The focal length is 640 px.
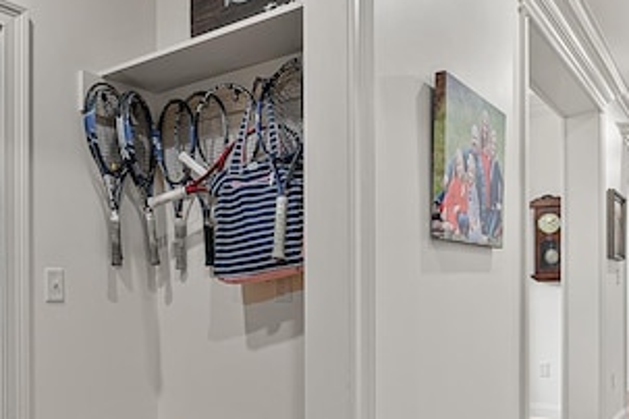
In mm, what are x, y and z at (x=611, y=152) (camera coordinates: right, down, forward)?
(2093, -374, 4887)

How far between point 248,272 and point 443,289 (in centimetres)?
63

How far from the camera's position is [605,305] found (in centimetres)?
444

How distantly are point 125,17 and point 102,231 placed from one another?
85cm

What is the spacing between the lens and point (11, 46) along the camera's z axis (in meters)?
2.10

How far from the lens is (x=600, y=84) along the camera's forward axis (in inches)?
172

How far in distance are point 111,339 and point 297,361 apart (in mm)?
714

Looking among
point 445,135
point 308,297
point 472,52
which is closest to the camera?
point 308,297

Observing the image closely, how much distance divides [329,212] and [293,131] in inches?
29.9

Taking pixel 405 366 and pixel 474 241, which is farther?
pixel 474 241

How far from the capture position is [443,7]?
7.01 ft

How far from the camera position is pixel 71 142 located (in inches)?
88.7

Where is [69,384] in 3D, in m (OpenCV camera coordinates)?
(-0.86, 0.62, 2.13)

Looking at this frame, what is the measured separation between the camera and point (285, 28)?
207 centimetres

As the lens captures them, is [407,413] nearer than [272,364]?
Yes

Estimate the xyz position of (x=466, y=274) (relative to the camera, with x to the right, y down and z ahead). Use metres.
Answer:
(0.50, 0.23, 2.17)

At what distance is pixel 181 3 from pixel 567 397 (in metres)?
3.48

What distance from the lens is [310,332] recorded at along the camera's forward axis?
1.57 metres

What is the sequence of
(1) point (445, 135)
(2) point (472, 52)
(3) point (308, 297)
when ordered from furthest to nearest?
(2) point (472, 52), (1) point (445, 135), (3) point (308, 297)

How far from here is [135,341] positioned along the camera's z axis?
2.43 meters

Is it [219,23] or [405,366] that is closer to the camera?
[405,366]

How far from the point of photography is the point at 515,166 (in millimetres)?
2705

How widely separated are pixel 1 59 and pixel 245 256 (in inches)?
39.8
